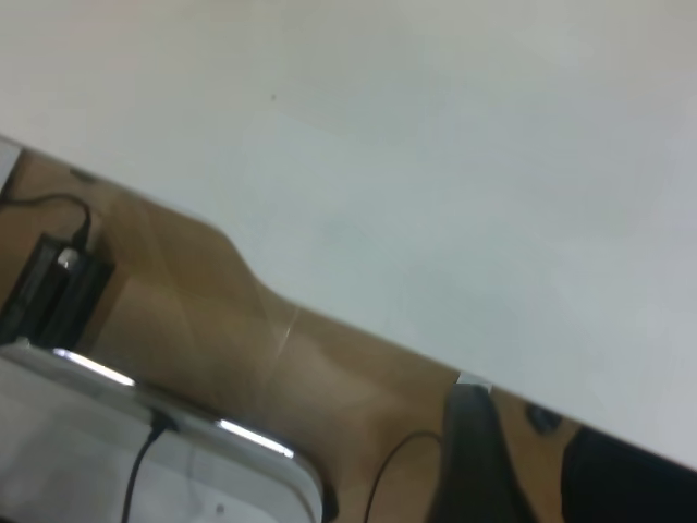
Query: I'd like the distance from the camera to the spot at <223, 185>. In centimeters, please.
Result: 40 centimeters
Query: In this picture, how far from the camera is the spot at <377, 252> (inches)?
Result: 16 inches
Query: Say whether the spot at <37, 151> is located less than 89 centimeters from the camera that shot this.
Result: Yes
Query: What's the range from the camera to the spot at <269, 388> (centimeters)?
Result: 102 centimeters
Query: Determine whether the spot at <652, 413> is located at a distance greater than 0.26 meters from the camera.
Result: Yes
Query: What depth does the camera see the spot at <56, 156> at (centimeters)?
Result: 41 centimeters
